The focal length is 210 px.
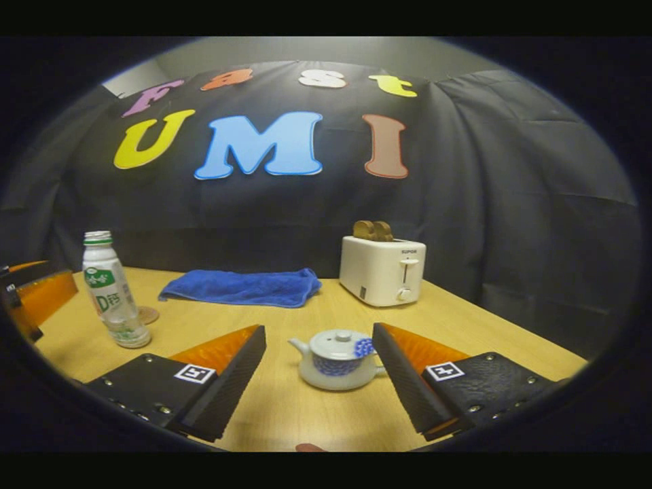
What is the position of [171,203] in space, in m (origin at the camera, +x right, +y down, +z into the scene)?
(-0.452, -0.154, 0.467)

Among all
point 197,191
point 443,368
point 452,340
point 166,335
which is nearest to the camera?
point 443,368

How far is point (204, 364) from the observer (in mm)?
71

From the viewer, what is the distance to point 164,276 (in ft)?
1.48

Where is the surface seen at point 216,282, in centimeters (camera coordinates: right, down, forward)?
(-22.4, 8.7, 37.3)

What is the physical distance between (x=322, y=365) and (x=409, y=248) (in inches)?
11.76

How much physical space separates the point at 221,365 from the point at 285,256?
47.3 centimetres

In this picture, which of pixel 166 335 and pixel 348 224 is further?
pixel 348 224

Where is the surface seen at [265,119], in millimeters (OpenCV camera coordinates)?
(-161, -430, 475)

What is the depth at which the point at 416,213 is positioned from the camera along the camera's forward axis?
1.906 ft

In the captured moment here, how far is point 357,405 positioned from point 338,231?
47.2 centimetres

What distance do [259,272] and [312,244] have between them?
0.17 m

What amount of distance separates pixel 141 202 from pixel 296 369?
71.9 centimetres

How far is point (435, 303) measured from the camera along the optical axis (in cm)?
40.4

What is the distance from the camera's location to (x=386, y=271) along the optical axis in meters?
0.37

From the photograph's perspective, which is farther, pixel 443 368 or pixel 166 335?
pixel 166 335

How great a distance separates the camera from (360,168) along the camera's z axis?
537mm

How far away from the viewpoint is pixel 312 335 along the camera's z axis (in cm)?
26.5

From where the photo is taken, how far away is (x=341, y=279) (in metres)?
0.52

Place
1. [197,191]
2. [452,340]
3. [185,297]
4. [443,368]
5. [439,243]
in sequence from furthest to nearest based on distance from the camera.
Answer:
1. [439,243]
2. [197,191]
3. [185,297]
4. [452,340]
5. [443,368]

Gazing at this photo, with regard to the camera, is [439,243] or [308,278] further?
[439,243]

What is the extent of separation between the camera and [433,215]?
1.920 feet

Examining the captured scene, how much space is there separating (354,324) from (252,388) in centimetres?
20.4
